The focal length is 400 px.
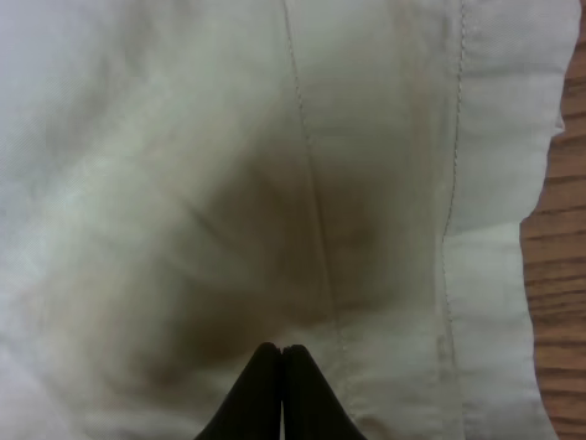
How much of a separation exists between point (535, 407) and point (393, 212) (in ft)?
0.285

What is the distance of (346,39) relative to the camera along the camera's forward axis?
137 mm

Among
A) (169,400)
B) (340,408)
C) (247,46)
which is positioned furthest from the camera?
(169,400)

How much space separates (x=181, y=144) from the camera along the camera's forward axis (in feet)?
0.472

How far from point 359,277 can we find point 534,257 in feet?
0.195

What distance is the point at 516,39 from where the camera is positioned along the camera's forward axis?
133 mm

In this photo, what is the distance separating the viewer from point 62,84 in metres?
0.141

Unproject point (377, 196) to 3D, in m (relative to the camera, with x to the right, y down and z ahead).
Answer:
(0.030, -0.009, 0.147)

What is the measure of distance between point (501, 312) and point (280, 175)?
9.3 centimetres

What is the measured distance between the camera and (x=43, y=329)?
6.16 inches

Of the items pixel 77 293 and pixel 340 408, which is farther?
pixel 77 293

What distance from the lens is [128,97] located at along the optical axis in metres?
0.142

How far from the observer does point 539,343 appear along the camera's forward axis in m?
0.140

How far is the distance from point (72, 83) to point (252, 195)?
76 millimetres

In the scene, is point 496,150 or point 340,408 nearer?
point 340,408

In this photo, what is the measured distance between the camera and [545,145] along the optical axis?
13.9 cm

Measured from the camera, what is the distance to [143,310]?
0.156 metres

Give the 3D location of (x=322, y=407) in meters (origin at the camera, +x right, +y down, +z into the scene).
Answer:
(0.005, 0.029, 0.063)

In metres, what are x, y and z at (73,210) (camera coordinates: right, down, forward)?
(-0.084, -0.004, 0.150)

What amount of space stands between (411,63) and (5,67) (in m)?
0.144

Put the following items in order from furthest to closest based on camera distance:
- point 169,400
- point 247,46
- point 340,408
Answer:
1. point 169,400
2. point 247,46
3. point 340,408

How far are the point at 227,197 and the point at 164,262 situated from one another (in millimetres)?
35
